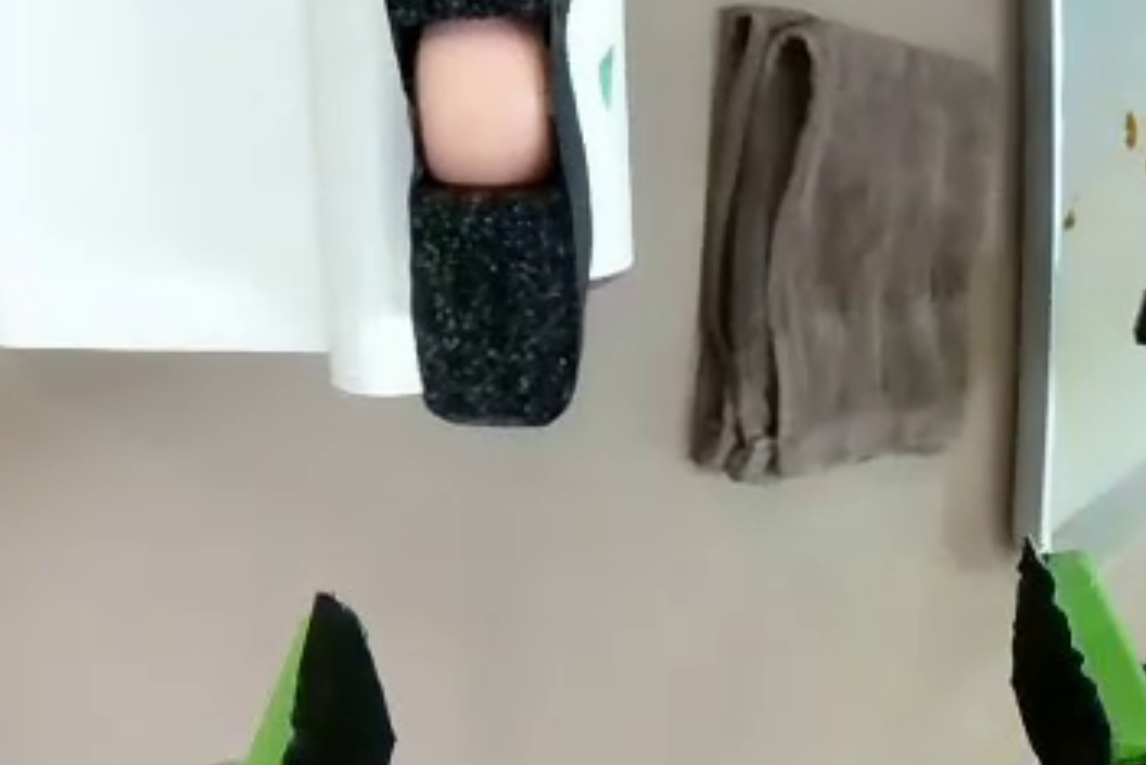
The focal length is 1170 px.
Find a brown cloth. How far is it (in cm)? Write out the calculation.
Location: (851, 135)
Edges: (829, 467), (861, 35)
Apparent size = √((861 - 829)² + (467 - 35)²) = 433 px
Actual size ≈ 16.0 cm
Distance = focal length × actual size / apparent size = 1170 × 16.0 / 433 = 43.2 cm
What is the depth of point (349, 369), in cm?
19.9
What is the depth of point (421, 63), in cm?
13.5
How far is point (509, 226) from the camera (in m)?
0.138
